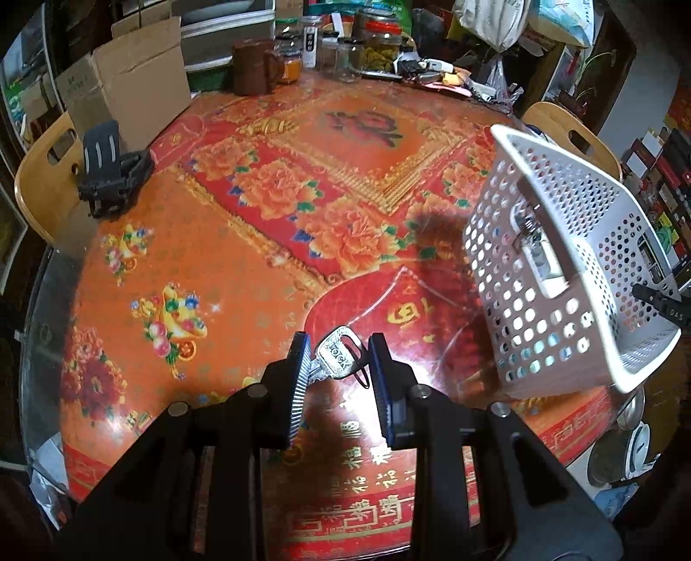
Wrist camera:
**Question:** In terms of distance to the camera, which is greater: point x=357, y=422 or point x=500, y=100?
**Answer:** point x=500, y=100

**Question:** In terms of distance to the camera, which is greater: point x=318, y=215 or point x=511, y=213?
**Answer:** point x=318, y=215

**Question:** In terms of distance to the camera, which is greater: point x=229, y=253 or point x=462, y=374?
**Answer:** point x=229, y=253

